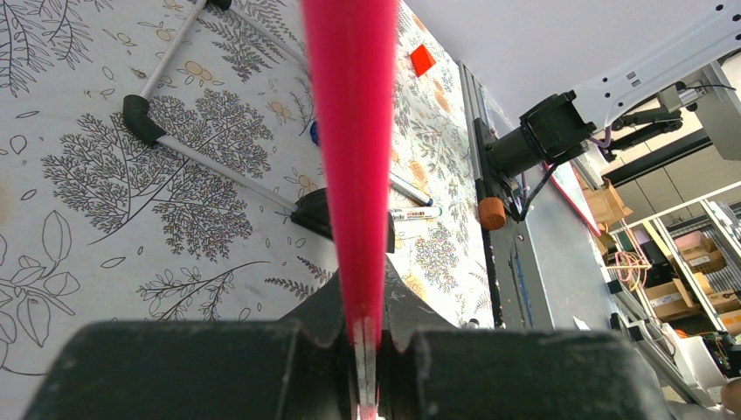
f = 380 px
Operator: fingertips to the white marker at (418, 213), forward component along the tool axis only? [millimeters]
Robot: The fingertips would come level with the white marker at (418, 213) after a forward move of 137 millimeters.
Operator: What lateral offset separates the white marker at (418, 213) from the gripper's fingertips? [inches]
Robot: Centering the tool tip on the white marker at (418, 213) calls for a sideways translation of 1.7 inches right.
